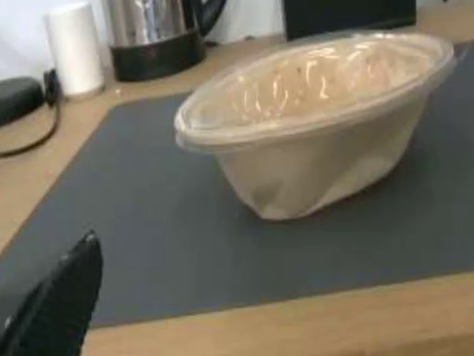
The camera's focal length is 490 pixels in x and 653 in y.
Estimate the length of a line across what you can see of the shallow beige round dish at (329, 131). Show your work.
Real span ≈ 12.1 cm
Edges: (296, 46), (353, 193)
Span in pixels = √((353 - 296)² + (193 - 46)²) = 158 px
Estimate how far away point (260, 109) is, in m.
0.390
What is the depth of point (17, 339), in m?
0.085
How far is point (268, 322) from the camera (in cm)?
26.1
